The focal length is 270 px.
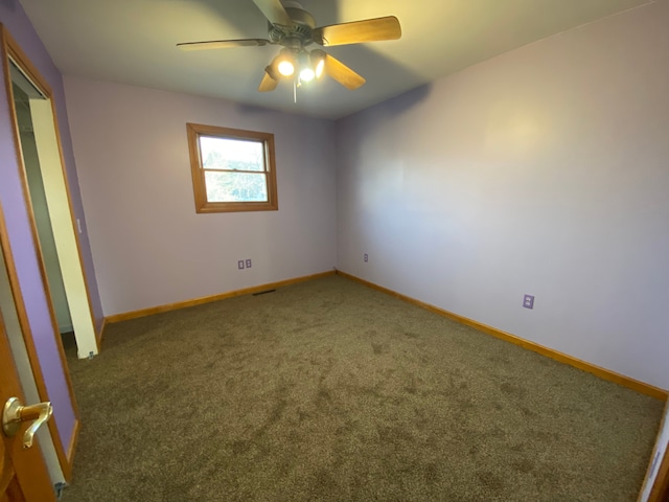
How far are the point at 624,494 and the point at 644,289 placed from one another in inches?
47.8

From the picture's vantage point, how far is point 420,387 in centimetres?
185

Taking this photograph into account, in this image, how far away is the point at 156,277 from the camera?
303 centimetres

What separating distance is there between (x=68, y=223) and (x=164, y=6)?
5.38ft

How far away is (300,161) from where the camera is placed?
380cm

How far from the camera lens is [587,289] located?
77.2 inches

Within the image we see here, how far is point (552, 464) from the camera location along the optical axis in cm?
132

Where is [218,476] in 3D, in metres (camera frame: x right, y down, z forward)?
(-0.54, 1.06, 1.28)

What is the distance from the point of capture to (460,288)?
273 centimetres

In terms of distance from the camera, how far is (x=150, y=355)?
2.25 metres

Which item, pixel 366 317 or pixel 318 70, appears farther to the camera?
pixel 366 317

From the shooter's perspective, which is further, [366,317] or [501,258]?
[366,317]

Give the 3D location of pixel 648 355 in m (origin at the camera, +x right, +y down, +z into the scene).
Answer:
(2.03, 0.67, 1.77)

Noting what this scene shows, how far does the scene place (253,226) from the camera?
11.7ft

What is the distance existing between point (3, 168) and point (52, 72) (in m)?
1.66

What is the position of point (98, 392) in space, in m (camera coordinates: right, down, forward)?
(-1.58, 0.95, 1.83)

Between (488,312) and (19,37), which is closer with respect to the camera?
(19,37)

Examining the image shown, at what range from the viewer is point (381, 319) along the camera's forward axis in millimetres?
2842

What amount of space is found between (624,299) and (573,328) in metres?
0.38

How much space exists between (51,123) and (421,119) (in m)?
3.06

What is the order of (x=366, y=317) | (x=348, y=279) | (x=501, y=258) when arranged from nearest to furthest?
(x=501, y=258)
(x=366, y=317)
(x=348, y=279)

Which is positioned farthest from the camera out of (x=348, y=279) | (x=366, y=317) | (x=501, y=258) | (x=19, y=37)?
(x=348, y=279)

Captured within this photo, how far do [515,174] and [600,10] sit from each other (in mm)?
1009
